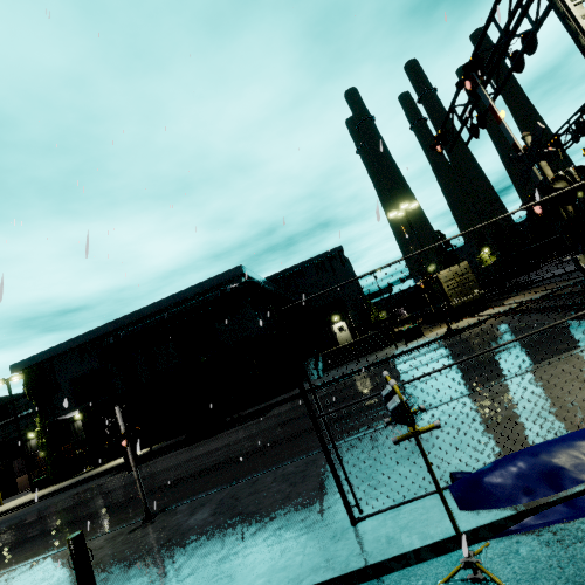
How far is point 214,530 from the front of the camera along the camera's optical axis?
22.8 feet

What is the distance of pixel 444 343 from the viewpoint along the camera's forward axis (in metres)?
22.0

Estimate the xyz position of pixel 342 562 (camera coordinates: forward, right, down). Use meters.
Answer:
(4.38, 0.57, 3.04)

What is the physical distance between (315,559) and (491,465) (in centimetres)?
240

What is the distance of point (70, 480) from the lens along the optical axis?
3000cm

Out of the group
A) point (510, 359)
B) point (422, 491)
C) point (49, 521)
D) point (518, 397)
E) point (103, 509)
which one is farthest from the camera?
point (49, 521)

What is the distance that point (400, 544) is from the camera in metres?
4.24

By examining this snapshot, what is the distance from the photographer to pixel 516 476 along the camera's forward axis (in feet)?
14.0

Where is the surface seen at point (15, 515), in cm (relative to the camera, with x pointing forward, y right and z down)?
(2428, -1735, 1394)

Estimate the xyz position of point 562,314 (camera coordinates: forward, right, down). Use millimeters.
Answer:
(15088, 10894, 851)

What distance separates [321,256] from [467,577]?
56926mm

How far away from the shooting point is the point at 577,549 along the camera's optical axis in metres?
3.38

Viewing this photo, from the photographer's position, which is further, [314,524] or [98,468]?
[98,468]

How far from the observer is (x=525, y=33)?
9917 millimetres

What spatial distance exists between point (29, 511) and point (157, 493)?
1579 centimetres

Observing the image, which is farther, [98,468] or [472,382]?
[98,468]

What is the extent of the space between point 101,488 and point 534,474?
22418mm

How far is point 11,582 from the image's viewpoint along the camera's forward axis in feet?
29.7

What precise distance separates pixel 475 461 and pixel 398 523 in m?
1.57

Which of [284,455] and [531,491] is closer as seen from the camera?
[531,491]

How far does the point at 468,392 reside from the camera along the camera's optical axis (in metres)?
8.87

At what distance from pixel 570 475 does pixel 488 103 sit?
9425 millimetres

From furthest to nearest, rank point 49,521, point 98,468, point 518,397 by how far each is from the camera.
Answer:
point 98,468 > point 49,521 > point 518,397
